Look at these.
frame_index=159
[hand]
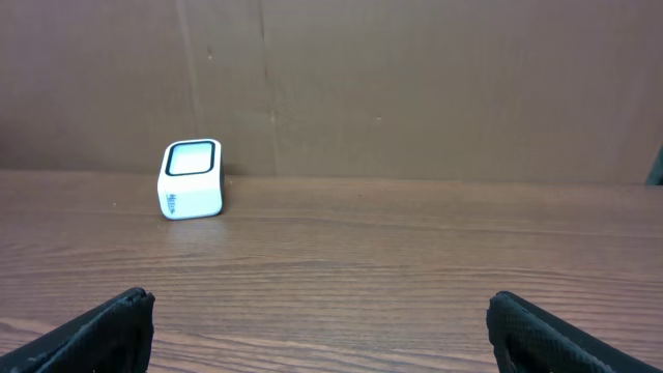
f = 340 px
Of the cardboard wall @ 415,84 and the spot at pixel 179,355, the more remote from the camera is the cardboard wall @ 415,84.
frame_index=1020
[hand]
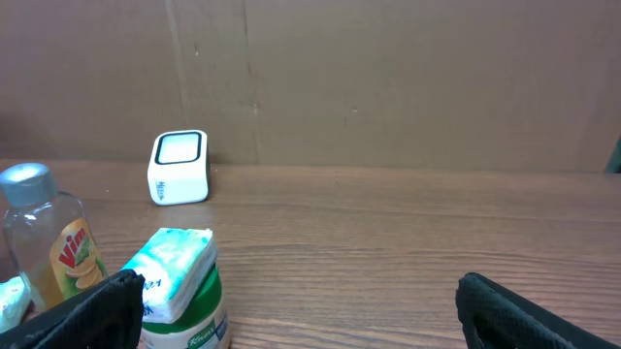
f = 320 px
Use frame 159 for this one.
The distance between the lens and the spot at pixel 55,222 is 20 inches.
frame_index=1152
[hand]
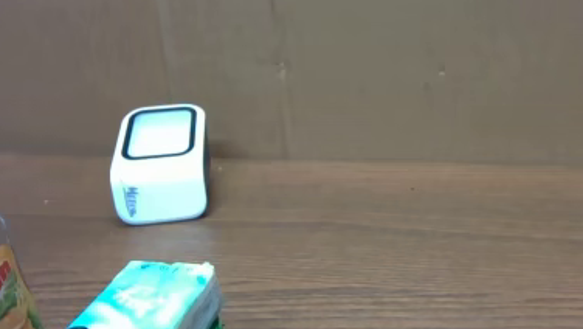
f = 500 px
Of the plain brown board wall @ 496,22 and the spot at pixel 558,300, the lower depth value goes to the spot at pixel 558,300.
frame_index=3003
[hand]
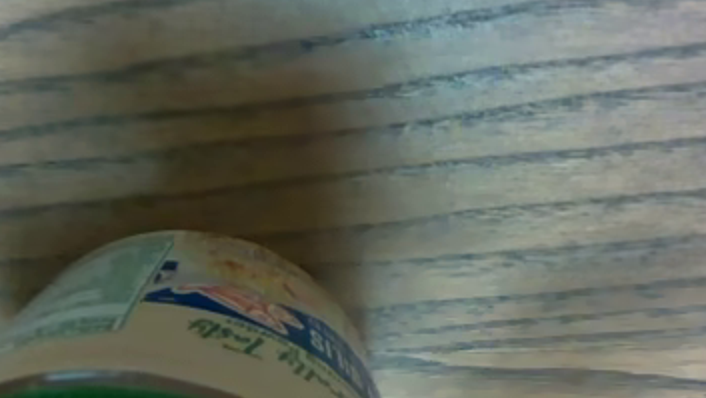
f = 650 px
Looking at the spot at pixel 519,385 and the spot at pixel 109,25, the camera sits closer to the spot at pixel 109,25.
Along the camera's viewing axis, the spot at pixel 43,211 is 4 inches out.
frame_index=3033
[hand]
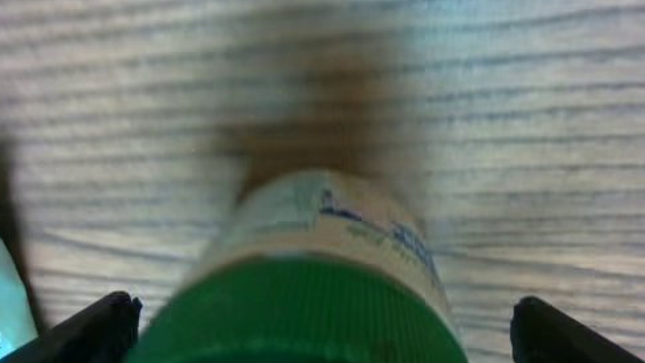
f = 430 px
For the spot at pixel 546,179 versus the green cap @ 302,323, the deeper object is the spot at pixel 546,179.
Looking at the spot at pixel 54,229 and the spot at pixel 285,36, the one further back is the spot at pixel 54,229.
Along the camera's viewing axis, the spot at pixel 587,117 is 5 inches out.
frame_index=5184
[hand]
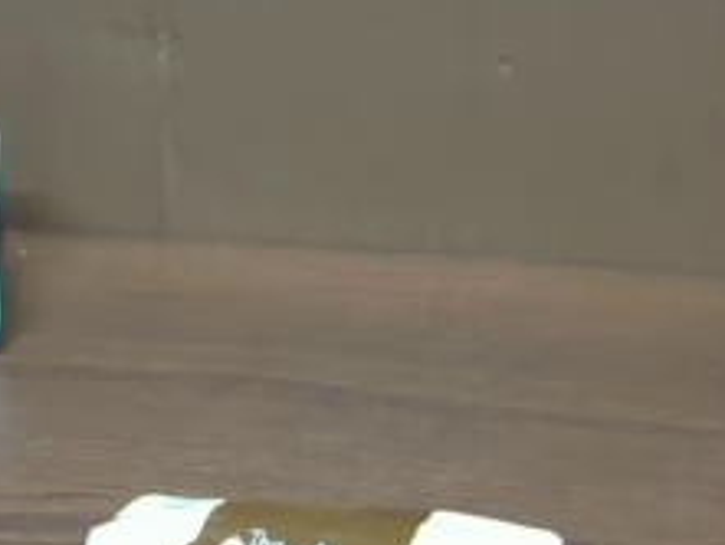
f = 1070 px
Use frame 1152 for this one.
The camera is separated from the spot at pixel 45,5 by 26 inches.
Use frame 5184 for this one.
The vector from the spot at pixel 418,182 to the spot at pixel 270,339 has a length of 6 inches.
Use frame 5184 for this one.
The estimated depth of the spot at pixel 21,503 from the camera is 16 inches.
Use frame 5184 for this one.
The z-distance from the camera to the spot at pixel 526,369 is 20 inches.
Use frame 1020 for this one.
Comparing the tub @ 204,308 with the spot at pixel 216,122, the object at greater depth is the spot at pixel 216,122.
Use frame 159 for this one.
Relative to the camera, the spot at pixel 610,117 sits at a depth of 21 inches.
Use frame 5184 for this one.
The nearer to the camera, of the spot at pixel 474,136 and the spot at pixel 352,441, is the spot at pixel 352,441.
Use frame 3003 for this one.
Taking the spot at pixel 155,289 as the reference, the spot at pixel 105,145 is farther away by 1 inch.
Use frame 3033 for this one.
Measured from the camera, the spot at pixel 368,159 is 5 inches away.
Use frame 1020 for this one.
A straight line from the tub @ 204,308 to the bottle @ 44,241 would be 6 inches long.
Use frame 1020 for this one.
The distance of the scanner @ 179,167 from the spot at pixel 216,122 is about 7 inches.
